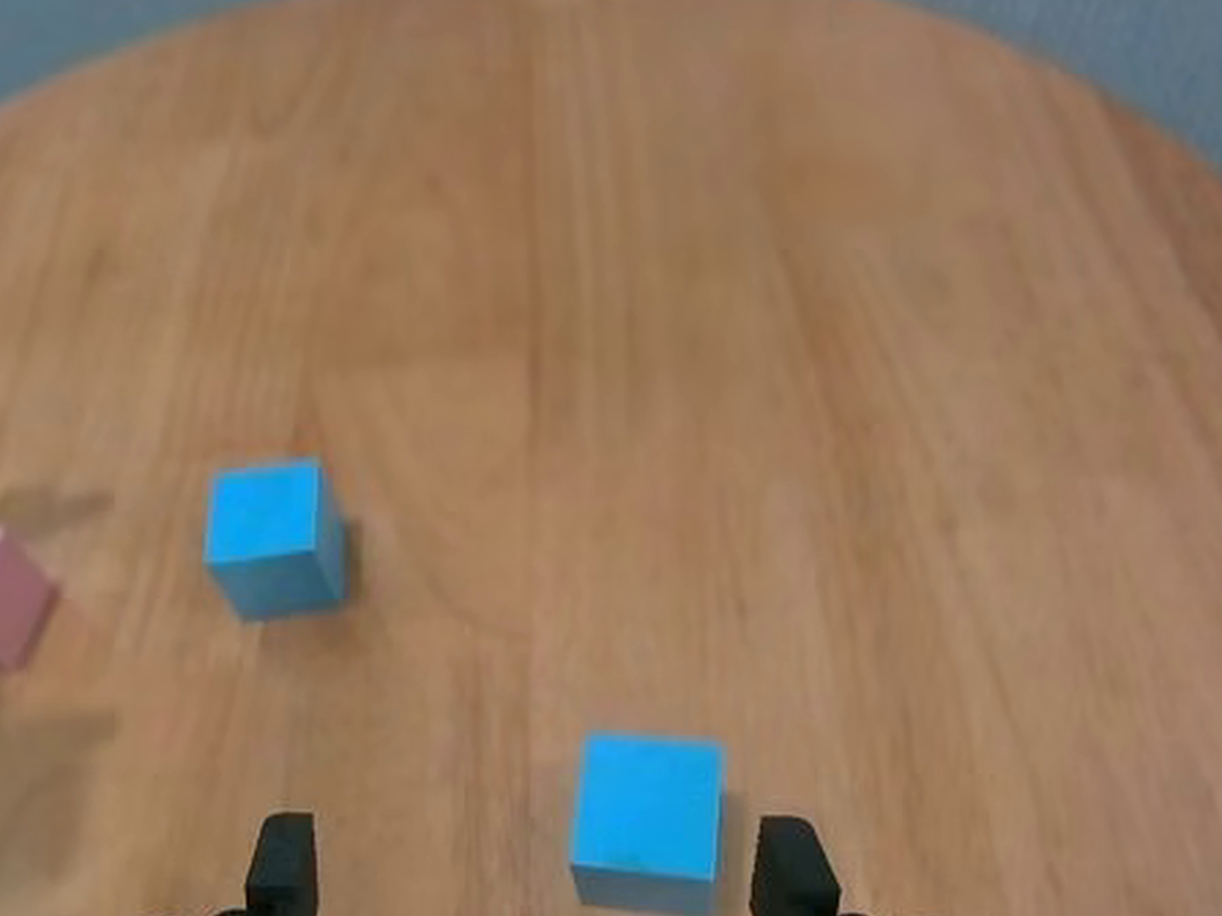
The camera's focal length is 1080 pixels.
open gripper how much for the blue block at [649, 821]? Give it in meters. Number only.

0.031

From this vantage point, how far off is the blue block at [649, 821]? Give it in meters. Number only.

0.224

